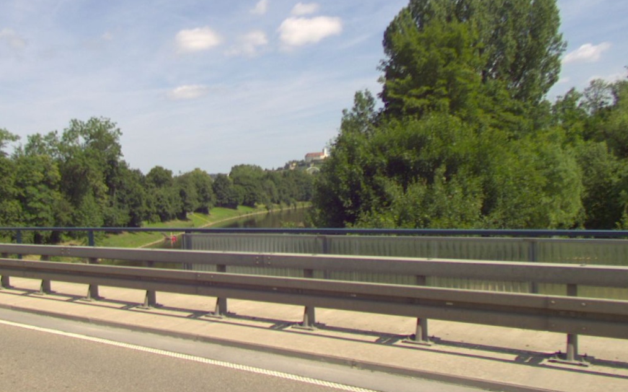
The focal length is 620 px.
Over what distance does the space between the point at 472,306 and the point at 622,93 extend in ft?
166

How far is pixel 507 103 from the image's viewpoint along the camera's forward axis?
44668mm

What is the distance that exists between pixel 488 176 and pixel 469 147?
2.25 m

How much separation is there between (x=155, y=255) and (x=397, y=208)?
59.8ft

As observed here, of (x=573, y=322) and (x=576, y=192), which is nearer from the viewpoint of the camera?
(x=573, y=322)

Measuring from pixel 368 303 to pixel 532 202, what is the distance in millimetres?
24470

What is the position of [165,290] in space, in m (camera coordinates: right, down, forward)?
(-1.97, 1.22, 7.97)

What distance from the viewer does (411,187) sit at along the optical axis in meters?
24.7

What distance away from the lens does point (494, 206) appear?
90.7ft

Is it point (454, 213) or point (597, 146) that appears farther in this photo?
point (597, 146)

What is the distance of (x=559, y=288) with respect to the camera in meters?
6.72

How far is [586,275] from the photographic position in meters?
5.79

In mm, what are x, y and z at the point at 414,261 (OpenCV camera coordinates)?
(970, 639, 6497)

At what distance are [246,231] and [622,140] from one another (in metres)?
47.4

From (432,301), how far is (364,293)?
0.67 m

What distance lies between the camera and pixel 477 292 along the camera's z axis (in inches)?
234

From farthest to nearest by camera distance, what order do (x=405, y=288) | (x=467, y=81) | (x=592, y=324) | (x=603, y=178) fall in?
(x=603, y=178) → (x=467, y=81) → (x=405, y=288) → (x=592, y=324)

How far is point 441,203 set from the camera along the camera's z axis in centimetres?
2412

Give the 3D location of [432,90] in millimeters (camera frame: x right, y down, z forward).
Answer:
(7598, -6819, 43455)

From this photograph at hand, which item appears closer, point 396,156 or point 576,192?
point 396,156

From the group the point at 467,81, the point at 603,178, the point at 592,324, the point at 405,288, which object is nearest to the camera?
the point at 592,324

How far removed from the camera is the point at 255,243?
28.5 feet

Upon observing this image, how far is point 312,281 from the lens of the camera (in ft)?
22.3
